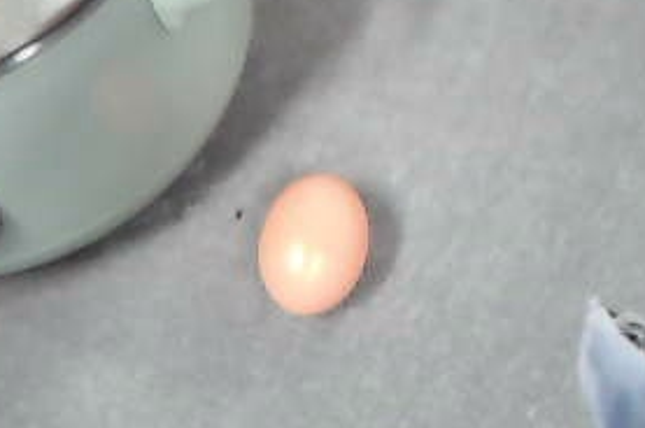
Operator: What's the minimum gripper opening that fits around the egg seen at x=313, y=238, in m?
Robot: That'd be about 0.04 meters.
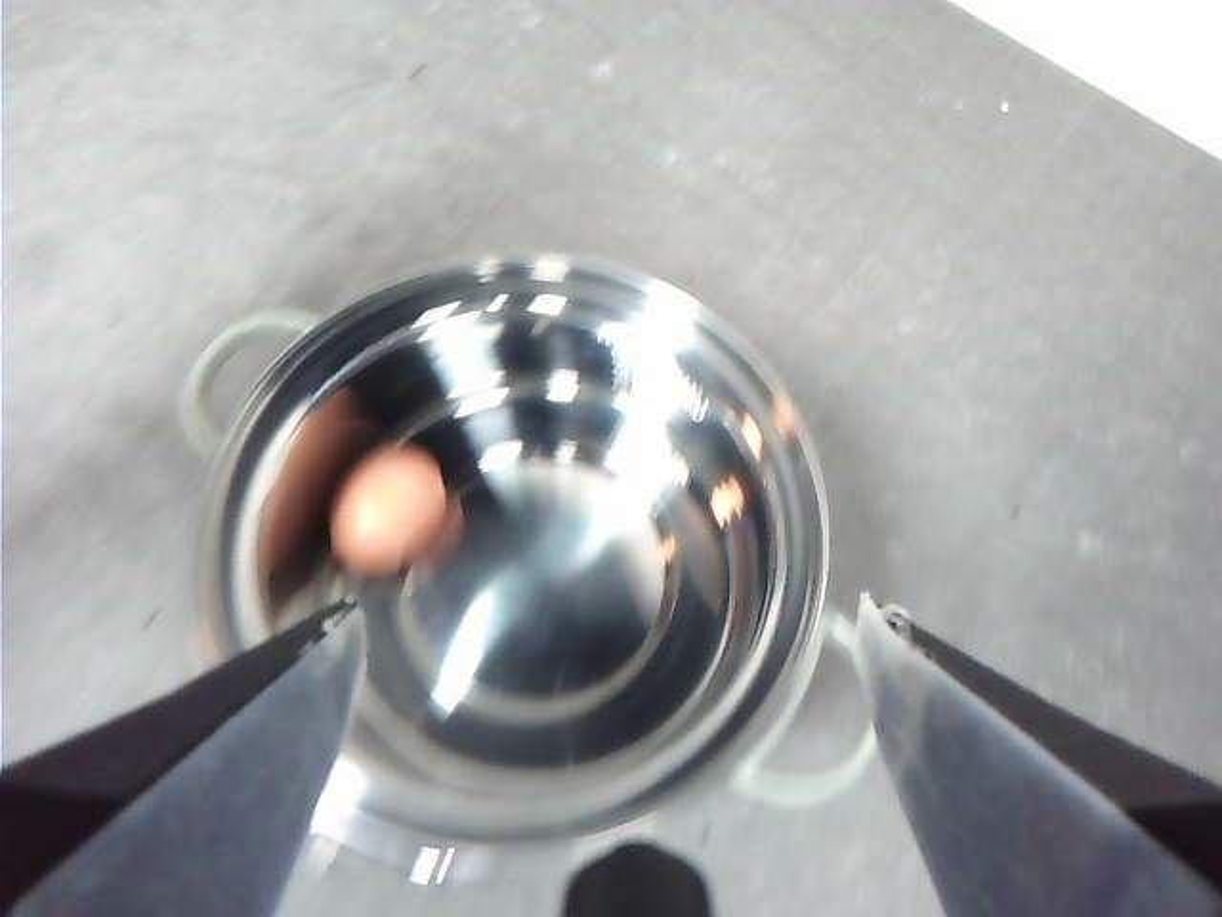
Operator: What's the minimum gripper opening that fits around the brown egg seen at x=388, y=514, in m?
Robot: That'd be about 0.05 meters.
